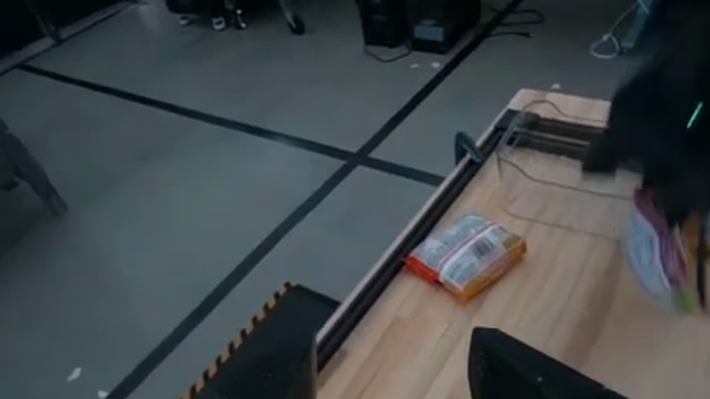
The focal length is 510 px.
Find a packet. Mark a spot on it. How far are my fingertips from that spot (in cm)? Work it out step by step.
Where the fingertips would meet: pixel (401, 352), depth ~ 11.0 cm
Packet: pixel (464, 257), depth ~ 69.1 cm
Forward = object depth - fingertip depth = 69.1 - 11.0 = 58.1 cm
Right of the fingertips ~ 14.0 cm
Down from the fingertips ~ -2.7 cm
Straight-line distance = sqrt(forward**2 + right**2 + down**2) = sqrt(58.1**2 + 14.0**2 + (-2.7)**2) = 59.8 cm
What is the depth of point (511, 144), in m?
0.902
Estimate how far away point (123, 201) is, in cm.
251.3
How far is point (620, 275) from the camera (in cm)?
66.9
